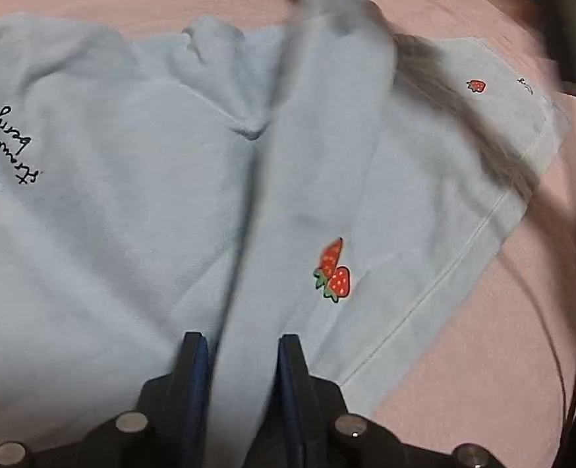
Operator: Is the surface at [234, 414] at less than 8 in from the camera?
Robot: yep
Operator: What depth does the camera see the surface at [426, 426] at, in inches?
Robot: about 4.5 in
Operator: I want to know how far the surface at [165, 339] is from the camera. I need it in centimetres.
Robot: about 10.4 cm
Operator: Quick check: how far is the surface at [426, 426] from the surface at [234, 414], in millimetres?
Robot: about 63 mm
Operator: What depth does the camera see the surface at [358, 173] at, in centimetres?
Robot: about 15.7 cm
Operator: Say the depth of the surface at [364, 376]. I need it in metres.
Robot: about 0.117 m
